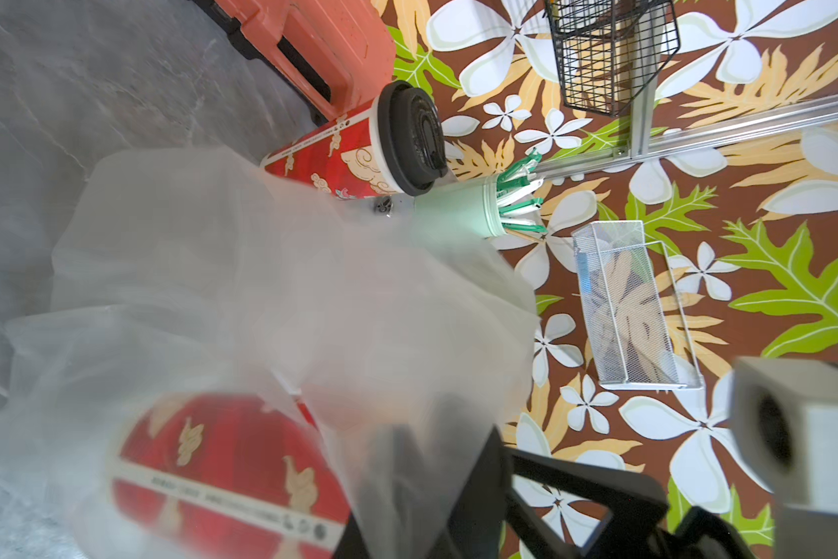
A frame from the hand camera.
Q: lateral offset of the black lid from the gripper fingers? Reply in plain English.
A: About 1.5 centimeters to the right.
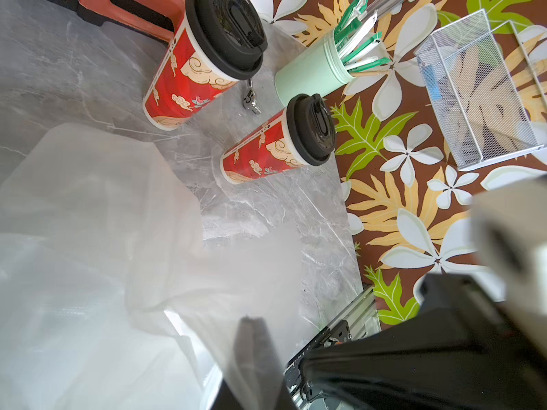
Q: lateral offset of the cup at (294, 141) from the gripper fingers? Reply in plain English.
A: About 5.3 centimeters to the right.
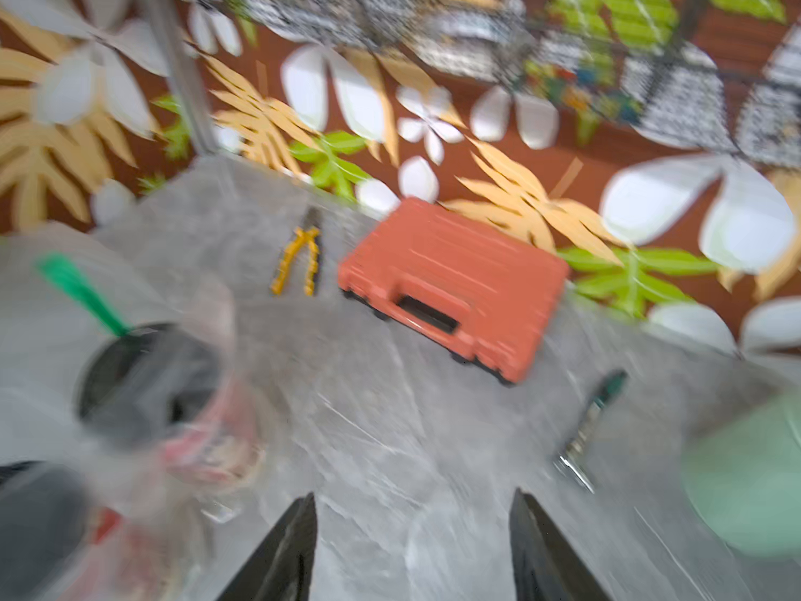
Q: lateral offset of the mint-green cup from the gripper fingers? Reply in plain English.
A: About 30.0 centimeters to the right.
